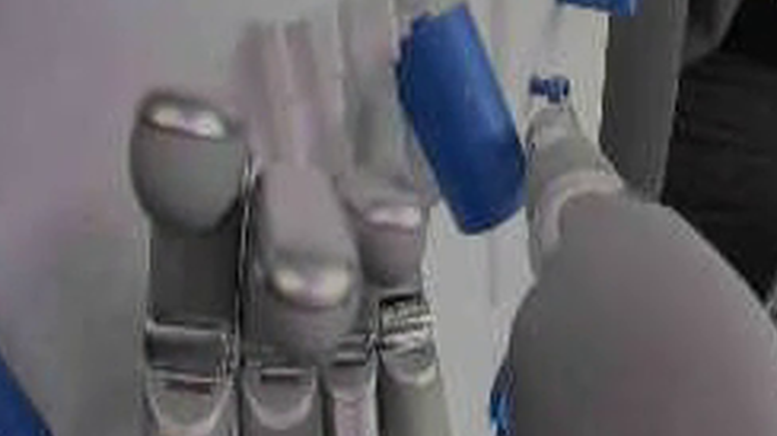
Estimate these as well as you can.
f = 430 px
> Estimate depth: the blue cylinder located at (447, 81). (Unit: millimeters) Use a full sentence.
The distance between the lens and the blue cylinder located at (447, 81) is 130 millimeters.
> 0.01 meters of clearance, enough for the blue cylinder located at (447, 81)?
no
